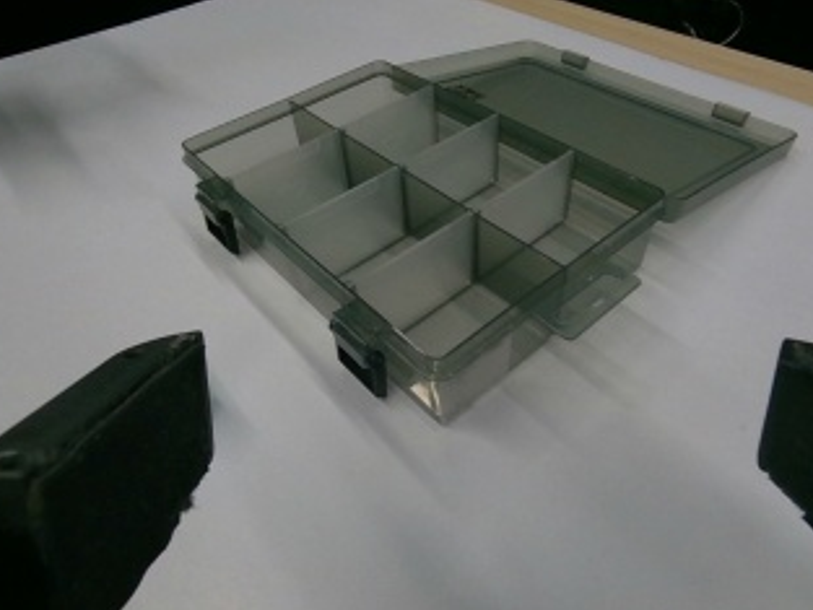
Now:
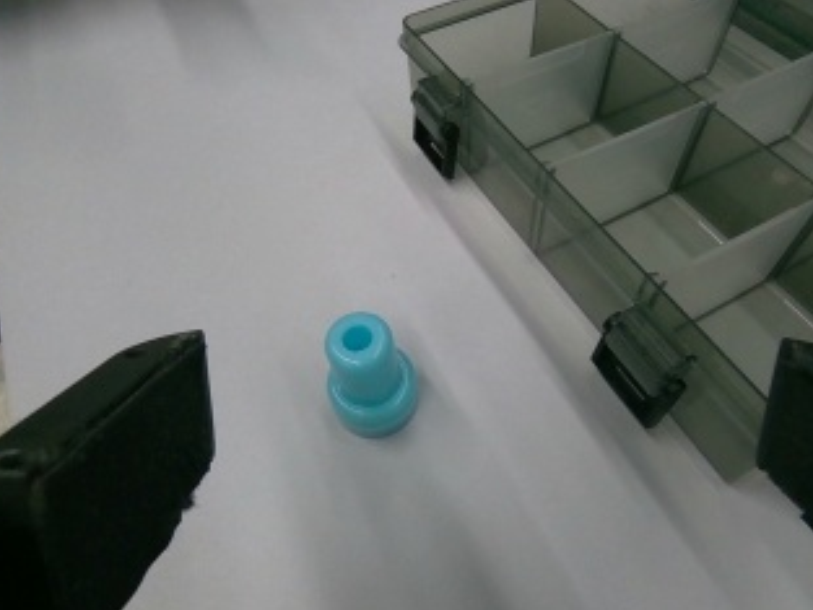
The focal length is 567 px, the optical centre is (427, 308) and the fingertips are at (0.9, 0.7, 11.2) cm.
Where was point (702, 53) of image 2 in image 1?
[425, 136]
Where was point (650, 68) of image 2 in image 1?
[364, 150]
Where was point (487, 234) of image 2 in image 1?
[267, 290]
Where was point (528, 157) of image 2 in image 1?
[268, 223]
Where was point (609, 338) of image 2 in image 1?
[335, 337]
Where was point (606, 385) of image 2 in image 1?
[351, 375]
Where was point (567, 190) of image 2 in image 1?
[292, 239]
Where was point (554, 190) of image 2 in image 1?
[285, 241]
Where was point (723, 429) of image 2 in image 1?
[415, 379]
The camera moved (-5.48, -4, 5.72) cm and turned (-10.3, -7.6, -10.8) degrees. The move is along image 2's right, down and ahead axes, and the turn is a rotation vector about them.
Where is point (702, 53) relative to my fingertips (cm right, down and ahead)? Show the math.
In image 1: (425, 136)
Lens distortion: small
Without the rotation = (425, 136) rotated by (10.3, 7.6, 10.8) degrees = (549, 25)
Shift in x = 549 - 702 = -153 px
Pixels from centre = 549 - 427 = 122 px
Depth = (focal length * move right - pixels from centre * move ahead) / shift = (567 * (-5.48) - 122 * 5.72) / (-153) = (-3107.16 - 697.84) / (-153) = -3805 / (-153) = 24.9 cm
Right of the camera ≈ 12.2 cm
Down from the camera ≈ -11.3 cm
From the fingertips = (right, down, depth) - fingertips = (12.2, -11.3, 24.9) - (0.9, 0.7, 11.2) = (11.3, -12.0, 13.7) cm
Between the fingers? no
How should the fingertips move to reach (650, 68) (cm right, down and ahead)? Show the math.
In image 1: (364, 150)
Lens distortion: small
Without the rotation = (364, 150) rotated by (10.3, 7.6, 10.8) degrees = (480, 31)
Shift in x = 480 - 650 = -170 px
Pixels from centre = 480 - 427 = 53 px
Depth = (focal length * move right - pixels from centre * move ahead) / shift = (567 * (-5.48) - 53 * 5.72) / (-170) = (-3107.16 - 303.16) / (-170) = -3410.32 / (-170) = 20.1 cm
Right of the camera = (x - centre x) * depth / focal length = (650 - 427) * 20.1 / 567 = 7.9 cm
Down from the camera = (y - centre y) * depth / focal length = (68 - 308) * 20.1 / 567 = -8.5 cm
From the fingertips = (right, down, depth) - fingertips = (7.9, -8.5, 20.1) - (0.9, 0.7, 11.2) = (7.0, -9.2, 8.9) cm
Between the fingers? no
